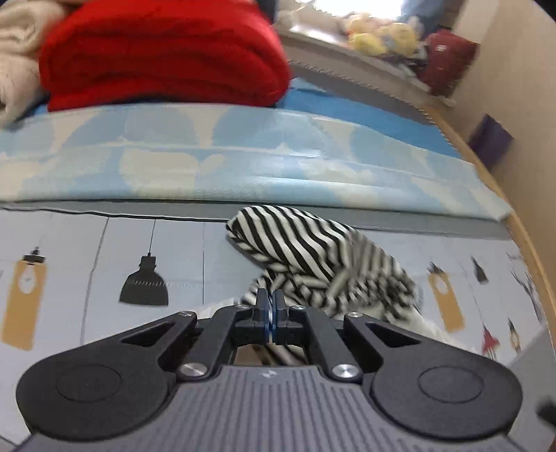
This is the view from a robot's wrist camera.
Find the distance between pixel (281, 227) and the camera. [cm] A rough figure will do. The camera is 30 cm from pixel (281, 227).
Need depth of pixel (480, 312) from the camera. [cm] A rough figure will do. That's 36 cm.
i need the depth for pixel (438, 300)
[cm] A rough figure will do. Somewhere near 35 cm.
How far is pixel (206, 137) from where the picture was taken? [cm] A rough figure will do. The camera is 42 cm from pixel (206, 137).
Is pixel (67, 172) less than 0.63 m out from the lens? Yes.
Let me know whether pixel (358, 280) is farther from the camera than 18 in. No.
